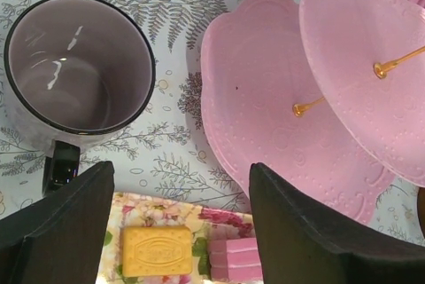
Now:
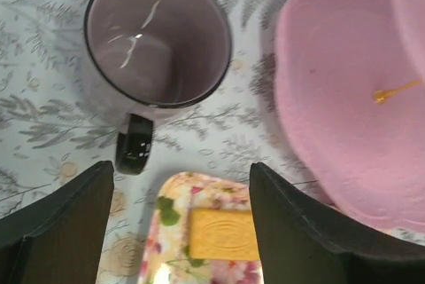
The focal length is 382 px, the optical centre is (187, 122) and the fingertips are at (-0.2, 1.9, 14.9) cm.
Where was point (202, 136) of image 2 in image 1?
[132, 155]
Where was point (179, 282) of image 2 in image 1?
out of view
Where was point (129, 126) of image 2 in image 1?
[54, 153]
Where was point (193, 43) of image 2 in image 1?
[119, 67]
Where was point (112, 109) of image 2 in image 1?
[38, 136]
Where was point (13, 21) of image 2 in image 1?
out of view
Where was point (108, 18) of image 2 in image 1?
[31, 43]
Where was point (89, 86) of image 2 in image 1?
[14, 112]
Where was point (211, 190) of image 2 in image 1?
[142, 208]
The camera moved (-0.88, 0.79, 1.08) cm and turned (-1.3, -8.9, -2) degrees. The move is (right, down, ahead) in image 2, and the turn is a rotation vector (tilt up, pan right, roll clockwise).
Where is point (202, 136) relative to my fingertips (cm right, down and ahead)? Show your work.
Match in image 1: (132, 155)
Lens distortion: small
With the camera's turn undone = (132, 155) rotated by (1.3, 8.9, 2) degrees = (191, 145)
Parallax in x = 191 - 202 = -11 px
Pixels from centre = 191 - 187 = 4 px
Depth = (focal length * move right - pixels from centre * move ahead) / parallax = (382 * (-0.88) - 4 * 1.08) / (-11) = (-336.16 - 4.32) / (-11) = -340.48 / (-11) = 31.0 cm
Right of the camera = (x - centre x) * depth / focal length = (202 - 187) * 31.0 / 382 = 1.2 cm
Down from the camera = (y - centre y) * depth / focal length = (136 - 122) * 31.0 / 382 = 1.1 cm
Offset = (right, down, depth) - fingertips = (1.2, 1.1, 31.0) - (-0.2, 1.9, 14.9) = (1.4, -0.8, 16.1) cm
Would closing now pinch that exact spot? no
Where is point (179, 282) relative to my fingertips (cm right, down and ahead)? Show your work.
Match in image 1: out of view, so can't triangulate
Estimated depth: about 27.0 cm
Right of the camera = (x - centre x) * depth / focal length = (179 - 187) * 27.0 / 382 = -0.6 cm
Down from the camera = (y - centre y) * depth / focal length = (282 - 122) * 27.0 / 382 = 11.3 cm
Offset = (right, down, depth) - fingertips = (-0.6, 11.3, 27.0) - (-0.2, 1.9, 14.9) = (-0.4, 9.4, 12.1) cm
Would closing now pinch that exact spot? no
